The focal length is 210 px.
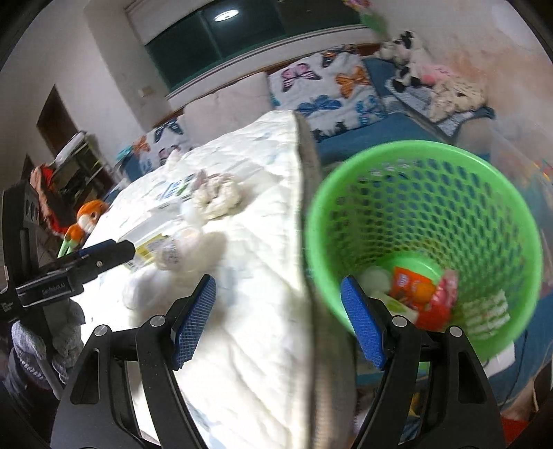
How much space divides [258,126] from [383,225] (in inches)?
15.45

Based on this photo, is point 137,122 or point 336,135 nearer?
point 336,135

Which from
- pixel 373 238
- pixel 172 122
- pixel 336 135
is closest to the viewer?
pixel 373 238

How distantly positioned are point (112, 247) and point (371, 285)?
379 millimetres

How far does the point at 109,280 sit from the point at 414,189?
545 millimetres

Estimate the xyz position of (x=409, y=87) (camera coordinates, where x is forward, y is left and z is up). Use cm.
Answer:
(78.2, -68.0, 70.4)

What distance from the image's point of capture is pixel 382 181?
0.265 meters

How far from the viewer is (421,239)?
1.059 ft

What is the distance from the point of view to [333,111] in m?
0.974

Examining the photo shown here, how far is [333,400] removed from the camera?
10.6 cm

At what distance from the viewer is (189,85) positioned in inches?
64.52

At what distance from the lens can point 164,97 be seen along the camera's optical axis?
5.528 ft

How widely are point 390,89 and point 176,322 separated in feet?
4.447

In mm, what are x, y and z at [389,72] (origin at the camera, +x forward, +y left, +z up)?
(891, -651, 887)

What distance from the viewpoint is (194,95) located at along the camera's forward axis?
5.628 feet

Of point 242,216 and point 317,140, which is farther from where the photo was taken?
point 317,140

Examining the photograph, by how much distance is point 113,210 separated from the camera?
598 millimetres
